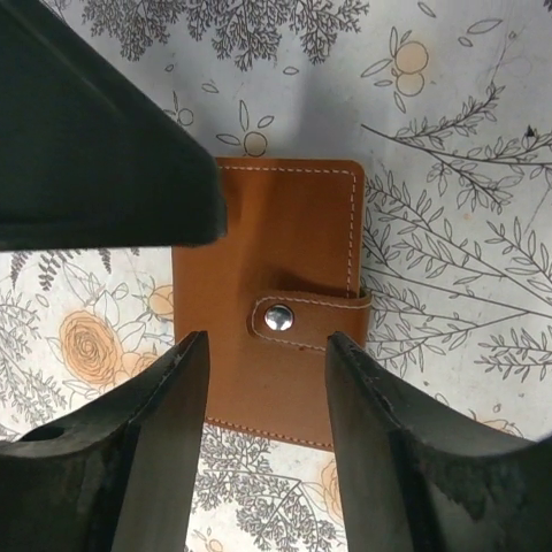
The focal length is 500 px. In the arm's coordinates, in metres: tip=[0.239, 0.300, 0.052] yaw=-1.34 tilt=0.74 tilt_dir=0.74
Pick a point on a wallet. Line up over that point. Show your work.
Wallet: pixel (268, 288)
Spot straight below the gripper: (293, 321)
Offset right in the image ≈ -0.011 m
Offset up in the image ≈ 0.010 m
Image right, in the arm's axes = (cos(yaw), sin(yaw)) = (cos(-1.34), sin(-1.34)) = (0.229, -0.973)
Image up, in the arm's axes = (-sin(yaw), cos(yaw)) = (0.973, 0.229)
Move = offset right × image right + offset up × image up = -0.011 × (0.229, -0.973) + 0.010 × (0.973, 0.229) = (0.007, 0.013) m
Goal = tip + move = (0.239, 0.300) + (0.007, 0.013) = (0.246, 0.313) m
Length of the move = √(0.007² + 0.013²) = 0.015 m
Lined up before the move (within 0.02 m)? 0.015 < 0.02, so yes
